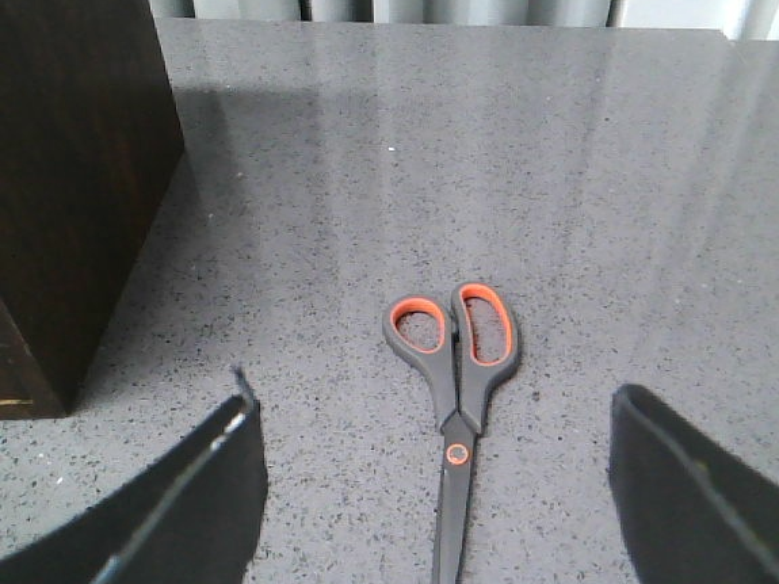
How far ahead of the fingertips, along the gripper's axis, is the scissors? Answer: 20.0 centimeters.
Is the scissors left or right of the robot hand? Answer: Right.
